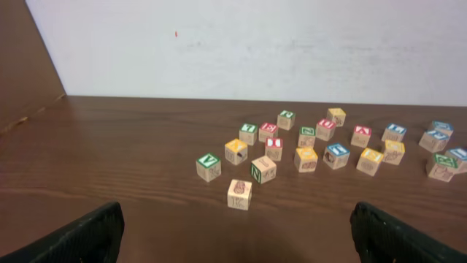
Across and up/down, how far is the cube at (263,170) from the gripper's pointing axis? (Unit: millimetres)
Right: 44 mm; down: 144 mm.
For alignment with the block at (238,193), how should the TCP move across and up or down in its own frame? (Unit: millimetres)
Right: 6 mm; down: 151 mm.
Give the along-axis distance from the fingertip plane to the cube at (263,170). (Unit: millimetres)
Roughly 234 mm.
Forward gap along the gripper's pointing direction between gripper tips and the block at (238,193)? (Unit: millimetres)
Roughly 189 mm.
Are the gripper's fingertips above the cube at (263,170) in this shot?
No.
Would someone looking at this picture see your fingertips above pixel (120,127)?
No.
